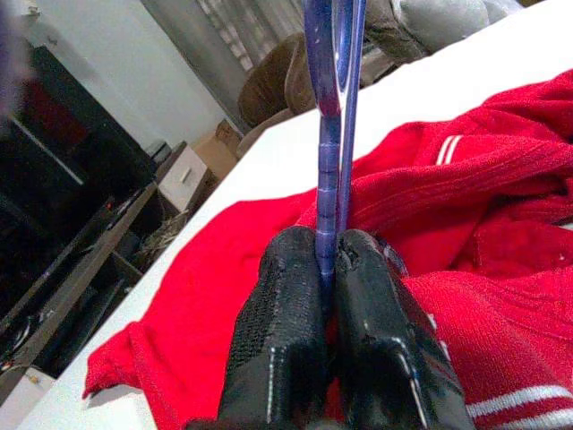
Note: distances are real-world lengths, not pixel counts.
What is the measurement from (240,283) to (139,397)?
17.2cm

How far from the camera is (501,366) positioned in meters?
0.08

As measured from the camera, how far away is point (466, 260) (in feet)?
0.72

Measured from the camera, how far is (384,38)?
0.94 m

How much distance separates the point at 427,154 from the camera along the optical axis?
23.7cm

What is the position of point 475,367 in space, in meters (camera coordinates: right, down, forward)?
(0.044, 0.036, 0.086)

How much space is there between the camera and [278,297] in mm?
66

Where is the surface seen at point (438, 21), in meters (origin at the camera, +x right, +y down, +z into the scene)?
(0.365, -0.469, 0.885)

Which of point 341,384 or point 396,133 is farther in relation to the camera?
point 396,133

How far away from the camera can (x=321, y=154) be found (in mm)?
83

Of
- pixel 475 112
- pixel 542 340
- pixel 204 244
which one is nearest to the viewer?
pixel 542 340

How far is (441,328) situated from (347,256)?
34 millimetres

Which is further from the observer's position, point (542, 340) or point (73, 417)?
point (73, 417)

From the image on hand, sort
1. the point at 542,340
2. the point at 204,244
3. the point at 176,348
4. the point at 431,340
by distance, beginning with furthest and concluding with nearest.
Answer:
the point at 204,244 → the point at 176,348 → the point at 542,340 → the point at 431,340

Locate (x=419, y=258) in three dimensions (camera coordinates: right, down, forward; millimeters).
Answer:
(71, 24, 198)

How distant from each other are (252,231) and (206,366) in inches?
6.90

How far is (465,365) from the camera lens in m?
0.09

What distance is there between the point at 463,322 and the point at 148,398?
33.0cm

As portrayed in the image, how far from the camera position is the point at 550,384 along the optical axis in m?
0.08

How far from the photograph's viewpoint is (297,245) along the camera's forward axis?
8.3 cm

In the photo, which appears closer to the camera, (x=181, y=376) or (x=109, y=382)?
(x=181, y=376)

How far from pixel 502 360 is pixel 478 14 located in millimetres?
1050

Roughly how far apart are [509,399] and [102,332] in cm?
64.9
